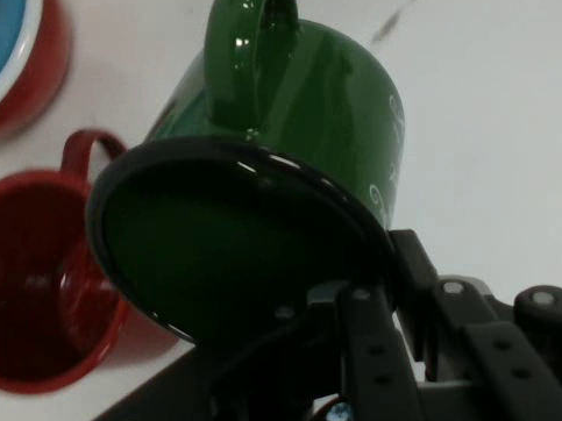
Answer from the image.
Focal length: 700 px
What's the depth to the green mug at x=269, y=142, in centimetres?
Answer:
16.1 cm
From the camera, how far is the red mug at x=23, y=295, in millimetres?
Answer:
372 mm
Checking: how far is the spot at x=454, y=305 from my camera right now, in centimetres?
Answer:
14.4 cm
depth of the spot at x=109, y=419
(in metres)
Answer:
0.113 m
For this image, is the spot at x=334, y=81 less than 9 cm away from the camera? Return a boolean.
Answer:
false
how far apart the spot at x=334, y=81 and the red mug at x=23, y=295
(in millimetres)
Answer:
248 mm
